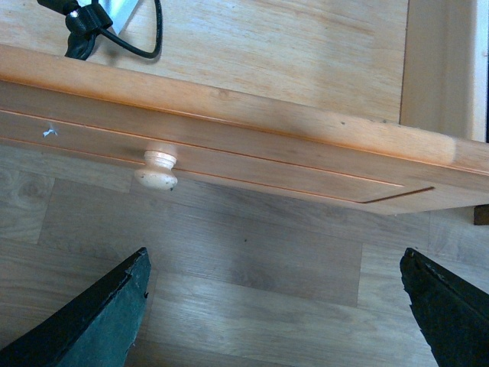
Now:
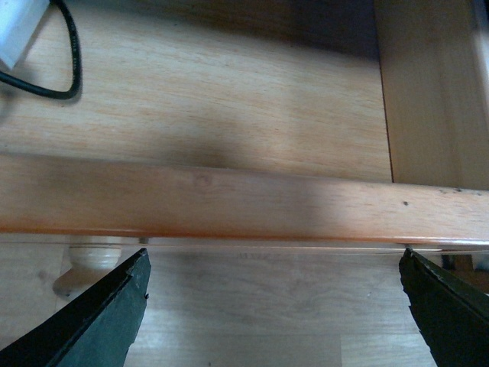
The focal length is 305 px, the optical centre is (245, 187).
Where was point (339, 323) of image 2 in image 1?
[363, 233]
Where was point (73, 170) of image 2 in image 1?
moved
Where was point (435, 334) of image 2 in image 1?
on the gripper
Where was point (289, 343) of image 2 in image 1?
[315, 240]
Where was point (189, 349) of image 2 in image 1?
[230, 225]
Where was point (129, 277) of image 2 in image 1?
on the gripper
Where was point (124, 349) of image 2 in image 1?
on the gripper
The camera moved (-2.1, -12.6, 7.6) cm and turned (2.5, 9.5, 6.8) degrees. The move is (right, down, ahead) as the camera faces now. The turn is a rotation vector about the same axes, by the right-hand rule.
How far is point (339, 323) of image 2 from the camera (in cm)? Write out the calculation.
In image 1: (363, 233)
Lens distortion: small
Corrected for the turn = (363, 233) rotated by (-2.5, -9.5, -6.8) degrees = (314, 233)
Shift in y = 233 - 323 = -90 px
Pixels from centre = 233 - 187 = 46 px
Depth = (focal length * move down - pixels from centre * move ahead) / shift = (305 * (-12.6) - 46 * 7.6) / (-90) = (-3843 - 349.6) / (-90) = -4192.6 / (-90) = 46.6 cm
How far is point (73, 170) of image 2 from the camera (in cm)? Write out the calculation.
In image 1: it moved, so can't triangulate
Depth by eye ≈ 7.6 cm
